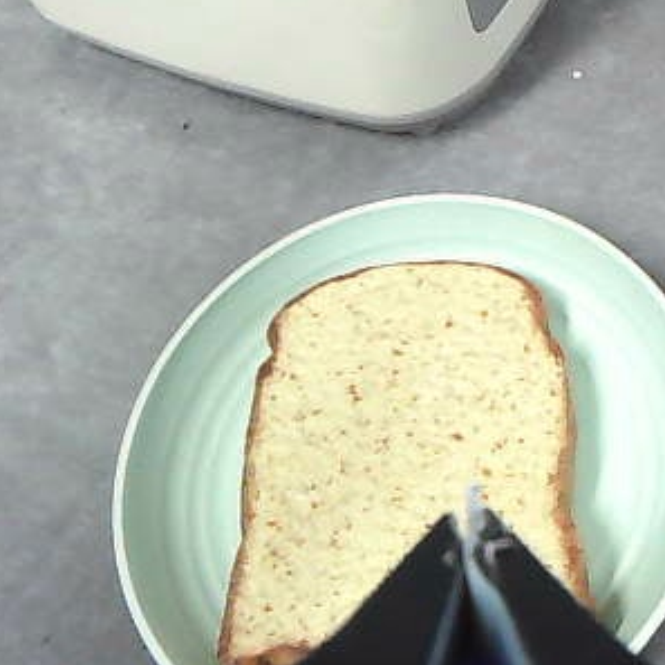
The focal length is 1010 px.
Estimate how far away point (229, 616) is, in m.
0.315
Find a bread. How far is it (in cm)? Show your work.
Position in the image: (410, 379)
Opposite edges: (241, 481), (571, 449)
Size in pixels = sqrt((571 - 241)^2 + (481 - 449)^2) = 332 px
Physical size ≈ 11.0 cm
Distance = focal length * physical size / size in pixels = 1010 * 11.0 / 332 = 33.5 cm
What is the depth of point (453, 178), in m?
0.413
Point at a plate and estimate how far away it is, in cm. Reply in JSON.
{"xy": [643, 475], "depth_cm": 33.4}
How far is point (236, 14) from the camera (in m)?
0.382
